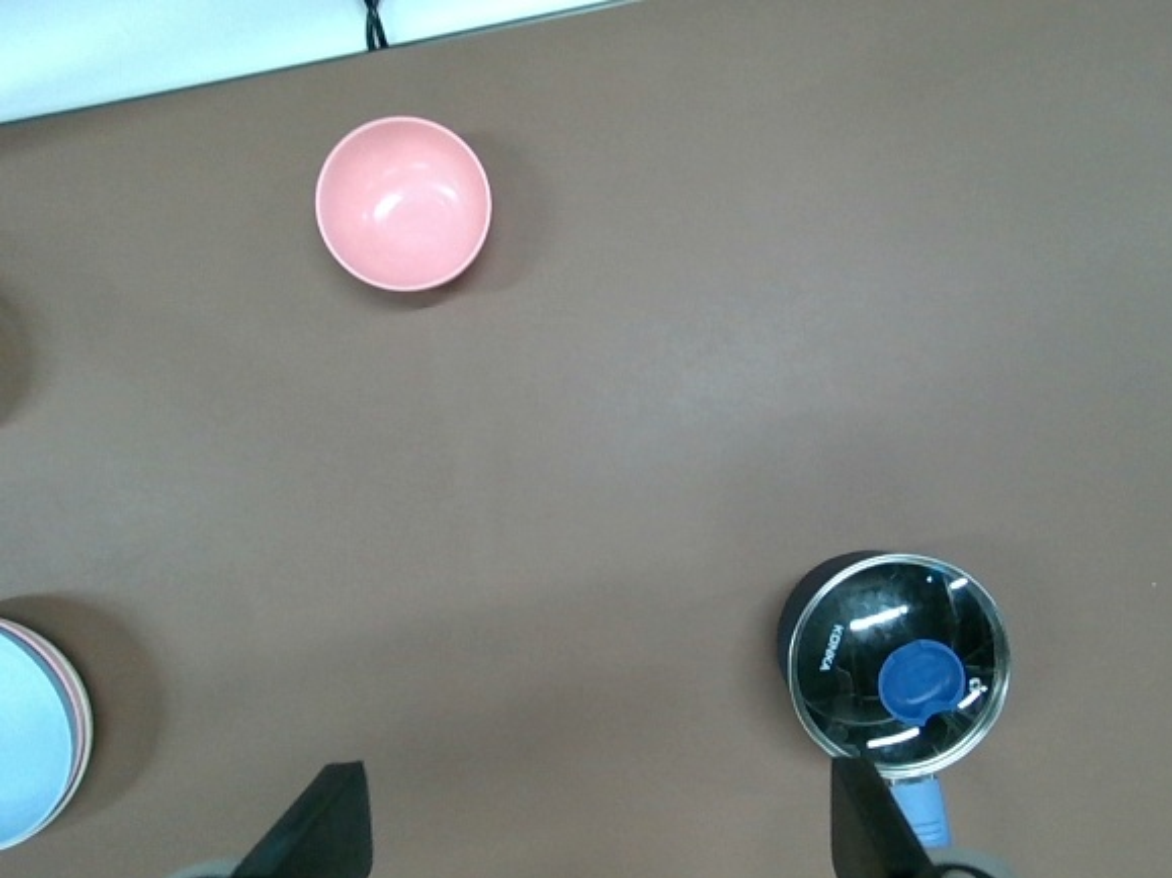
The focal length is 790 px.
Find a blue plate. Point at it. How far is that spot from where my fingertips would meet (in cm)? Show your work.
Where the fingertips would meet: at (601, 773), depth ≈ 16.4 cm
Blue plate: at (19, 739), depth ≈ 63.5 cm
Forward = object depth - fingertip depth = 63.5 - 16.4 = 47.1 cm
Right of the fingertips ≈ -50.7 cm
Down from the fingertips ≈ 14.5 cm
Straight-line distance = sqrt(forward^2 + right^2 + down^2) = sqrt(47.1^2 + (-50.7)^2 + 14.5^2) = 70.7 cm
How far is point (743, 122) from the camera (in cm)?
66.5
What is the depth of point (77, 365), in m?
0.659
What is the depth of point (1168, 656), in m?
0.689
